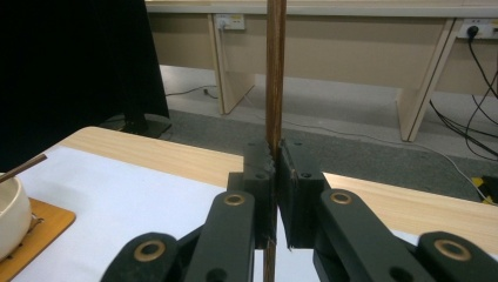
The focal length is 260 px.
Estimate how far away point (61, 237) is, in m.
0.317
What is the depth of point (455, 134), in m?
1.551
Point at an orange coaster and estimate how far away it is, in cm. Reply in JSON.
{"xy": [58, 217], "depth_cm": 33.8}
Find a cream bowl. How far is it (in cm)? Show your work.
Position in the image: (14, 201)
Opposite edges: (15, 178), (15, 247)
Size in pixels = 247 - 178 = 69 px
Physical size ≈ 8.0 cm
Depth = focal length * physical size / size in pixels = 260 * 8.0 / 69 = 30.1 cm
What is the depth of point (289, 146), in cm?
9.1
